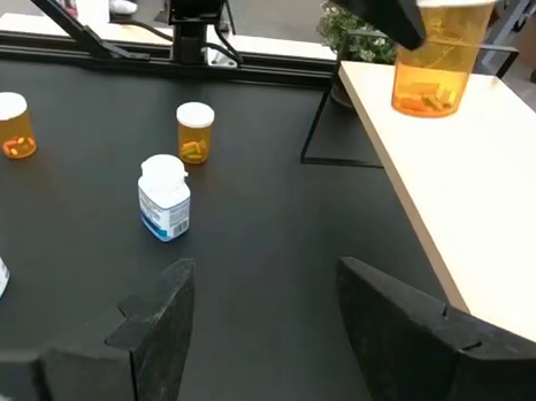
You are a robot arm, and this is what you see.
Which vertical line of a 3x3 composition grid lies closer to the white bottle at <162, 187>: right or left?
Left
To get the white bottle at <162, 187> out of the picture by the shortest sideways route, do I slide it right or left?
Left
